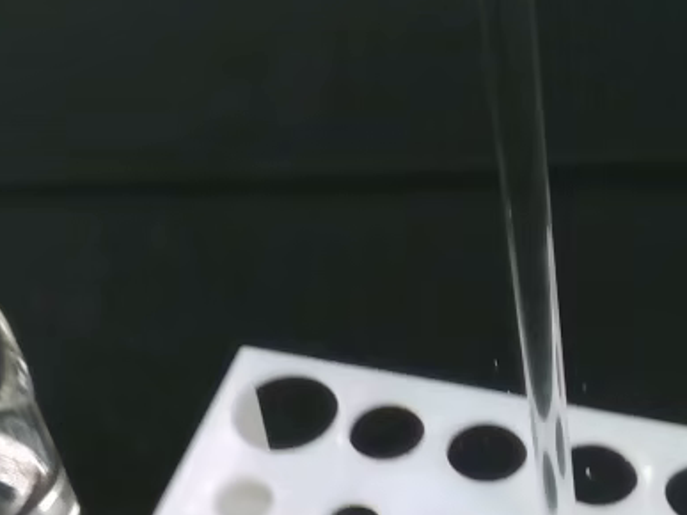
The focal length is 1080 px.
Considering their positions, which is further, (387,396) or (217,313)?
(217,313)

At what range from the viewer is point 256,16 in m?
0.68

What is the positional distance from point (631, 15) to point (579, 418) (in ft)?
1.25

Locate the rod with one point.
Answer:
(521,176)

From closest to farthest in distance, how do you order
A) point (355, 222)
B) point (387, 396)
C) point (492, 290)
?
point (387, 396) < point (492, 290) < point (355, 222)

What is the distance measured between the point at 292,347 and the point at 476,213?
11.4 centimetres

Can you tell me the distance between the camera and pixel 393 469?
0.30 metres

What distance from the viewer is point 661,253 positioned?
0.48 meters

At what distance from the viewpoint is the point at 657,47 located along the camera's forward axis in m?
0.60

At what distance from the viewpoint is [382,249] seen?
499 millimetres

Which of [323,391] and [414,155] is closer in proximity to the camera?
[323,391]

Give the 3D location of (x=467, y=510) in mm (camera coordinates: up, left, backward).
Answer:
(-65, -32, -288)

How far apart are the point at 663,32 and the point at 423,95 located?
0.14 m

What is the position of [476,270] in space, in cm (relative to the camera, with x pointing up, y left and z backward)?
(-0.6, -5.9, -48.3)

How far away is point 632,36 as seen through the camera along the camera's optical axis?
61.1 centimetres

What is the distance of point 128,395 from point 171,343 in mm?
31

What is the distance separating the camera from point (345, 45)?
2.095 ft

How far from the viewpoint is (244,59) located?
2.098ft
